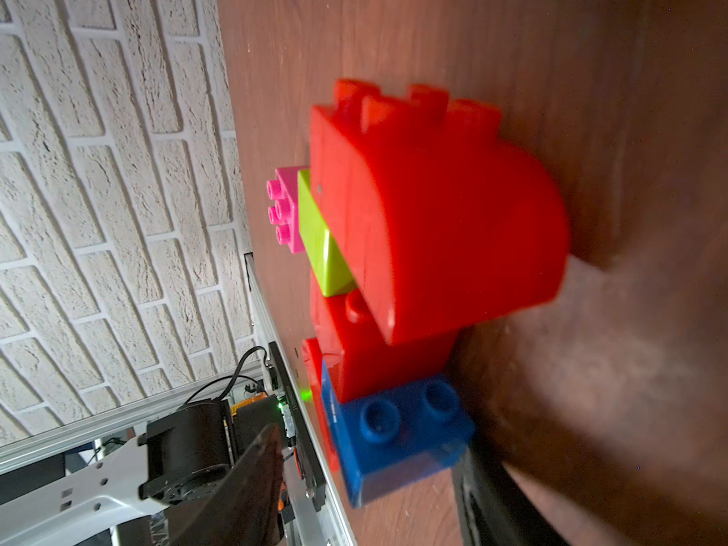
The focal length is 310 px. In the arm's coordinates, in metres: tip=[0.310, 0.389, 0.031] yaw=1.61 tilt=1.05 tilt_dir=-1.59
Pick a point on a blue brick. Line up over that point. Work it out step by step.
Blue brick: pixel (401, 433)
Going straight down, the gripper lands at: (432, 410)
Offset right in the picture ~ 0.014 m (measured parallel to the ground, though from here the point appears left of the landing spot)
Offset up in the picture ~ 0.017 m (measured parallel to the ground, though from here the point appears below the landing spot)
Picture right, in the arm's axes = (cos(yaw), sin(yaw)) = (cos(1.61), sin(1.61)) = (-0.039, 0.999)
Picture up, in the arm's axes = (-sin(yaw), cos(yaw)) = (-0.999, -0.039)
Move = offset right * picture right + offset up * picture up = 0.014 * (-0.039, 0.999) + 0.017 * (-0.999, -0.039) = (-0.018, 0.013) m
Goal = tip + move = (0.310, 0.389) + (-0.018, 0.013) = (0.292, 0.402) m
Length of the move = sqrt((-0.018)**2 + 0.013**2) = 0.022 m
Already lined up (within 0.02 m)? 0.022 >= 0.02, so no
